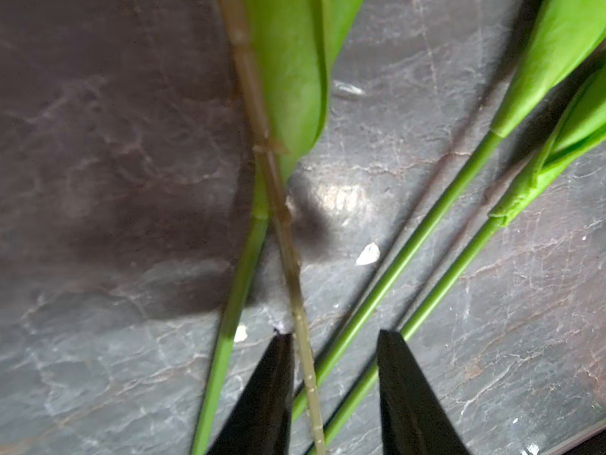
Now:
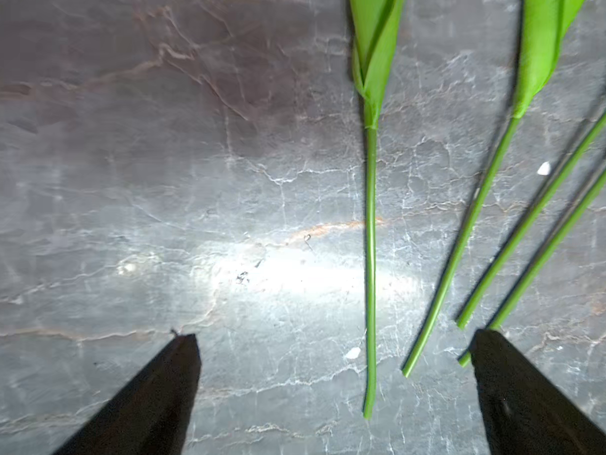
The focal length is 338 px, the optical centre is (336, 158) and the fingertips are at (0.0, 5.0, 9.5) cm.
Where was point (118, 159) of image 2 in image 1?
out of view
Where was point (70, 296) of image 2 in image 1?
out of view
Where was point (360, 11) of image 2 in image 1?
out of view
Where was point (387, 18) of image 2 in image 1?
out of view
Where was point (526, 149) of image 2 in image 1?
[323, 240]
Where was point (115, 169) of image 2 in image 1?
out of view
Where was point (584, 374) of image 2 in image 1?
[457, 429]
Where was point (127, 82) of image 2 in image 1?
out of view
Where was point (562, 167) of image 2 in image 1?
[406, 242]
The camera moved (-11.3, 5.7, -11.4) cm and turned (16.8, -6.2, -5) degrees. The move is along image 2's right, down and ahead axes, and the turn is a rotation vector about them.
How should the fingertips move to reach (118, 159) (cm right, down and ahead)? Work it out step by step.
In image 1: out of view, so can't triangulate
Estimated depth ~ 15.1 cm
Right of the camera = (x - centre x) * depth / focal length = (118 - 336) * 15.1 / 338 = -9.7 cm
Down from the camera = (y - centre y) * depth / focal length = (159 - 158) * 15.1 / 338 = 0.0 cm
Offset = (right, down, depth) - fingertips = (-9.7, 0.0, 15.1) - (0.0, 5.0, 9.5) = (-9.7, -5.0, 5.6) cm
Would closing now pinch that exact spot? no
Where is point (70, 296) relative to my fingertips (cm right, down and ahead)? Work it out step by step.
In image 1: out of view, so can't triangulate
Estimated depth ~ 15.5 cm
Right of the camera ~ -12.2 cm
Down from the camera ~ 6.0 cm
Offset = (right, down, depth) - fingertips = (-12.2, 6.0, 15.5) - (0.0, 5.0, 9.5) = (-12.2, 1.0, 6.0) cm
Would closing now pinch that exact spot? no
